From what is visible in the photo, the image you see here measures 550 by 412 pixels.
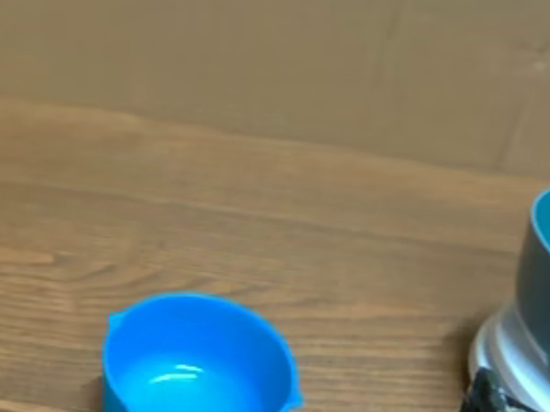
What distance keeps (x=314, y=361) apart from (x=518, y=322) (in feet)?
0.360

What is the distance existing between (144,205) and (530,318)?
0.868 ft

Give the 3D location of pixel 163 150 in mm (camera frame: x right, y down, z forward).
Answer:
(-101, -50, 544)

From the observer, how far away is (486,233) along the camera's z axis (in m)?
0.533

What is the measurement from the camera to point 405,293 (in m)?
0.436

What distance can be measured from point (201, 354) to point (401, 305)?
16.1cm

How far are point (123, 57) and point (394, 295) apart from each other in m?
0.333

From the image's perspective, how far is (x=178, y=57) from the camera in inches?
22.82

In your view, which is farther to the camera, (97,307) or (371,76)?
(371,76)

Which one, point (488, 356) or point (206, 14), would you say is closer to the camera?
point (488, 356)

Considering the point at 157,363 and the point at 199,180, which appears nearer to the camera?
the point at 157,363

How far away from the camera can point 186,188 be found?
49.5 centimetres

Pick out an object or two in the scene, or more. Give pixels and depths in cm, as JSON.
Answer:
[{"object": "scoop", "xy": [199, 388], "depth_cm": 30.9}]

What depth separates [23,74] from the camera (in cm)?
57.0

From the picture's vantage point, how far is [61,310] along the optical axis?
34.2 cm

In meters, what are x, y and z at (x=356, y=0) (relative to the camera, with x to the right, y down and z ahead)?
(0.071, -0.186, 0.573)

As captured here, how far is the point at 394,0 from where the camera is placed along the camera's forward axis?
0.576 m

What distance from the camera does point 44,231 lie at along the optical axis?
0.402m
